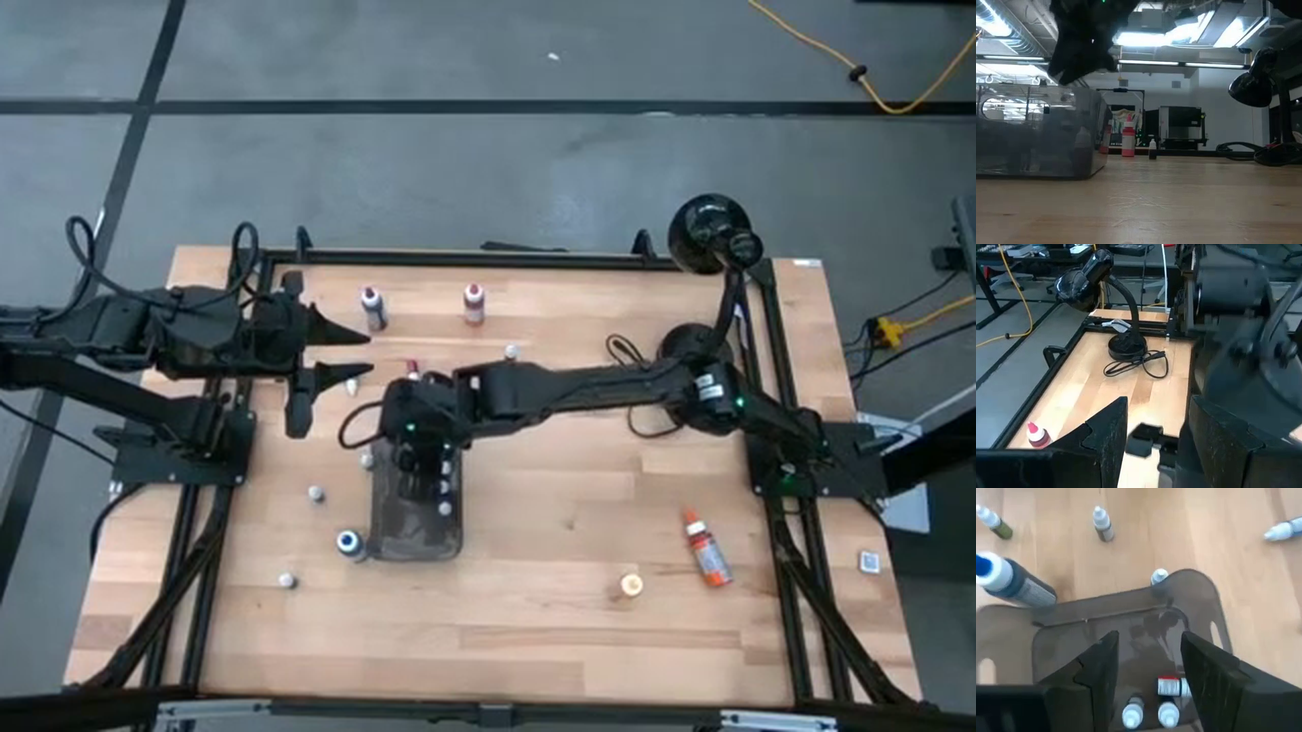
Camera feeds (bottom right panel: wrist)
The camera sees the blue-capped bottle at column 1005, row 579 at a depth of 168 mm.
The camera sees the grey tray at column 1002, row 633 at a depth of 210 mm.
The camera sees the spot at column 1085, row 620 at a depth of 244 mm.
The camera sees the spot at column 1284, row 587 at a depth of 238 mm.
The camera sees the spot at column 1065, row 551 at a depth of 267 mm.
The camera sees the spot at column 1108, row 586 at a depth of 253 mm.
